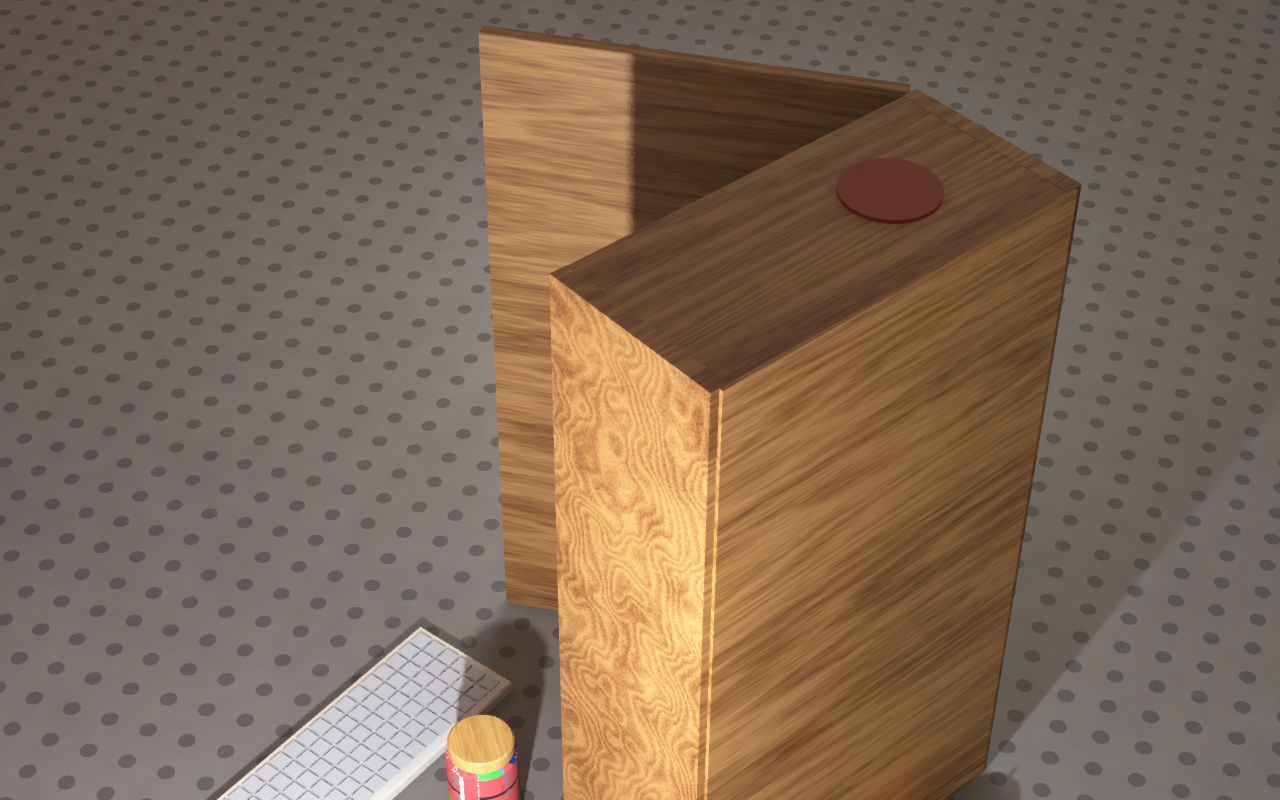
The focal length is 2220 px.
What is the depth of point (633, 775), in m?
1.947
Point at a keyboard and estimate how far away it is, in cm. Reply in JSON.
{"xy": [379, 727], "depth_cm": 226.1}
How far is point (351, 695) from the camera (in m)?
2.289
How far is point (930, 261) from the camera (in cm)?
169.8
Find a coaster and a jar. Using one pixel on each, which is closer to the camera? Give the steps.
Coaster: pixel (890, 190), depth ≈ 176.1 cm
Jar: pixel (482, 760), depth ≈ 210.0 cm
Comparison: 176.1 < 210.0
Closer: coaster
